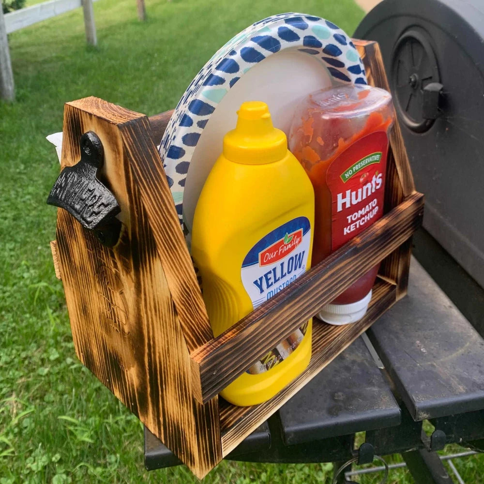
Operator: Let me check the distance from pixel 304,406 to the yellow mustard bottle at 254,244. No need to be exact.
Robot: approx. 17 cm
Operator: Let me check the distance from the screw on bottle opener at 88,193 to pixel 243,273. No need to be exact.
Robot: approx. 12 cm
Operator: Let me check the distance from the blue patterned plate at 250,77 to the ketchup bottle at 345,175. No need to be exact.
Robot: approx. 11 cm
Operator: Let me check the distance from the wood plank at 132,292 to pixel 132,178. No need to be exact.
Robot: approx. 10 cm
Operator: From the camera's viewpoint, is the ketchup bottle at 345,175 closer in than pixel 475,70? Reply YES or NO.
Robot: YES
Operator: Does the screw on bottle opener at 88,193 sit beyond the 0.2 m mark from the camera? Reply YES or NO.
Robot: YES
